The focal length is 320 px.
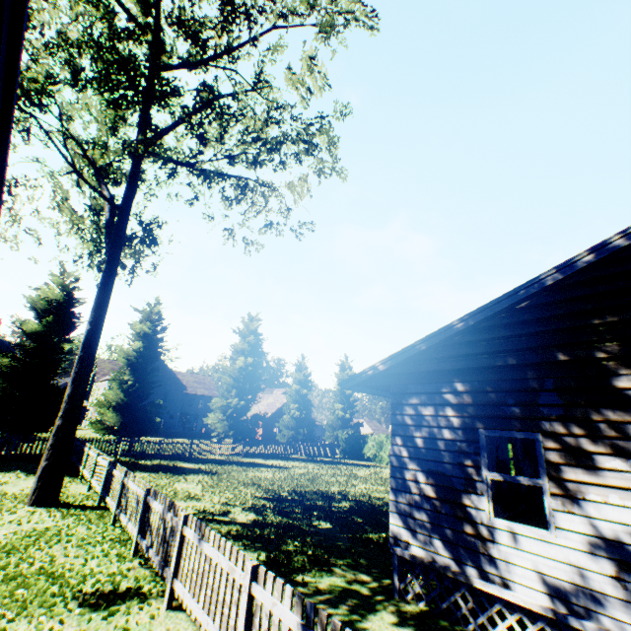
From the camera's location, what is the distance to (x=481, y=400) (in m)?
6.31

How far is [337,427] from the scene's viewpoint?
130 feet

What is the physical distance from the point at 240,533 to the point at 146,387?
62.9 ft

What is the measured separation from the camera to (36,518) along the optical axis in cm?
912

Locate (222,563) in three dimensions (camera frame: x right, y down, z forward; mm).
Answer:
(-1381, 3675, 4676)

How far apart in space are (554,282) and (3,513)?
1519cm

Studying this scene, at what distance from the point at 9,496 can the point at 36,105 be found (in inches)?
599

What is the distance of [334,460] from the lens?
30.8 metres

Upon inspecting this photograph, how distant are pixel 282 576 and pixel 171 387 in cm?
4723

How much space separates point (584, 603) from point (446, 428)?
117 inches

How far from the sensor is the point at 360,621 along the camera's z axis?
18.2 ft

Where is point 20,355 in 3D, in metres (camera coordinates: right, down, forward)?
(-18.12, 2.45, 19.36)

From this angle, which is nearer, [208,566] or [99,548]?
[208,566]

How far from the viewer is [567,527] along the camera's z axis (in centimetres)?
489

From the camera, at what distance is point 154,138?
1302 cm

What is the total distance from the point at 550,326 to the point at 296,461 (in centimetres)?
2569

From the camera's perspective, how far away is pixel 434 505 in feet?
21.1

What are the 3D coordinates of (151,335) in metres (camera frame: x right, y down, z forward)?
(-13.39, 1.65, 25.73)

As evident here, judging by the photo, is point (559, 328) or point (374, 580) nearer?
point (559, 328)

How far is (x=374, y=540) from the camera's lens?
968 cm

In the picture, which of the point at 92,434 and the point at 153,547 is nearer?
the point at 153,547

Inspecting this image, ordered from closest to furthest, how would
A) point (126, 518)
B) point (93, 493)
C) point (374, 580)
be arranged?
1. point (374, 580)
2. point (126, 518)
3. point (93, 493)

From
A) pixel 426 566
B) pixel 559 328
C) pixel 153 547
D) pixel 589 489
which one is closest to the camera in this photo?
pixel 589 489
